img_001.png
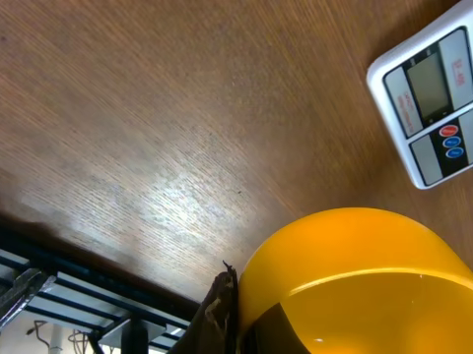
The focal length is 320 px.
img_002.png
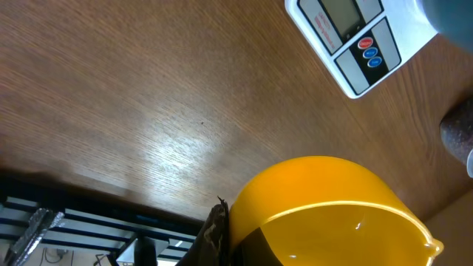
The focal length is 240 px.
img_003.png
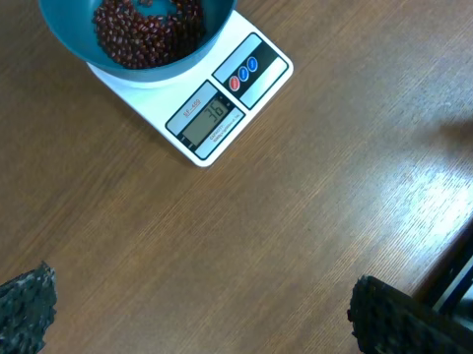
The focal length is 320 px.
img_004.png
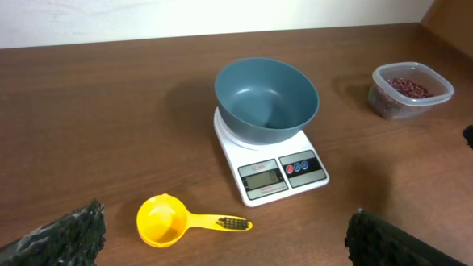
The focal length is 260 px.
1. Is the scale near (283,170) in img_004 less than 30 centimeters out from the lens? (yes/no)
no
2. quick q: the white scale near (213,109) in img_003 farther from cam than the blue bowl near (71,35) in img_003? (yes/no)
yes
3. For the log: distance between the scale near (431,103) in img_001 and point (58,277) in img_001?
Close to 30 centimeters.
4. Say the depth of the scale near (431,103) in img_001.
Estimated at 23 centimeters.
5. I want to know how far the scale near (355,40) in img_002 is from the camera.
I'd say 22 centimeters.
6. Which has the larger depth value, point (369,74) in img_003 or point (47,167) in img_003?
Point (369,74) in img_003, by depth.
